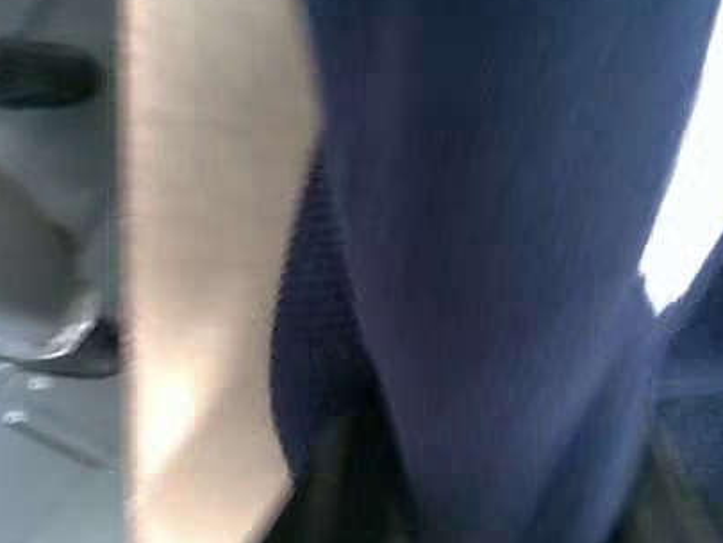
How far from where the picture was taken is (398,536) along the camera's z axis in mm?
60

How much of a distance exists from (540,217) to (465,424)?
0.019 m

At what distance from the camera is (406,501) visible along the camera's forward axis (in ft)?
0.210

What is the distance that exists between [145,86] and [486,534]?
110 millimetres

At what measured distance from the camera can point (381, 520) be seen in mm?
59

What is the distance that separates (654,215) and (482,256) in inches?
0.54

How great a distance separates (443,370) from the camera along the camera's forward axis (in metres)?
0.060

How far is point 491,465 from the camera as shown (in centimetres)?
5.9

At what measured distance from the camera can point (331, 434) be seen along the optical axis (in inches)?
2.80

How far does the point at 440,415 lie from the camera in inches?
2.39

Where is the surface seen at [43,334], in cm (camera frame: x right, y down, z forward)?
(-21.6, 4.4, 49.2)

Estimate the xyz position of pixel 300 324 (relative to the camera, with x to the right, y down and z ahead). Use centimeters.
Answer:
(-0.7, 0.7, 8.9)

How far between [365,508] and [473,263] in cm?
2.3

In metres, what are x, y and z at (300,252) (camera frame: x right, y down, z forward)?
(-0.007, -0.002, 0.088)

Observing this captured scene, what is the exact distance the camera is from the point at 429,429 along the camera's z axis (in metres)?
0.062

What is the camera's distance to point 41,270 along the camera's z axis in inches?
17.39
